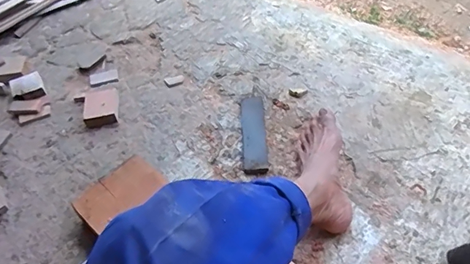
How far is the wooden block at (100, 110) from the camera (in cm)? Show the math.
Edges: (99, 90), (99, 127)
Physical span ≈ 8.6 cm
Span in pixels = 127 - 90 = 37 px
Focal length ≈ 430 px
Distance from the camera = focal length * physical span / span in pixels = 430 * 8.6 / 37 = 99.9 cm
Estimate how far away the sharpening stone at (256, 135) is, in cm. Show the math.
Edges: (252, 96), (256, 174)
Physical span ≈ 16.8 cm
Span in pixels = sqrt((256 - 252)^2 + (174 - 96)^2) = 78 px
Distance from the camera = focal length * physical span / span in pixels = 430 * 16.8 / 78 = 92.6 cm
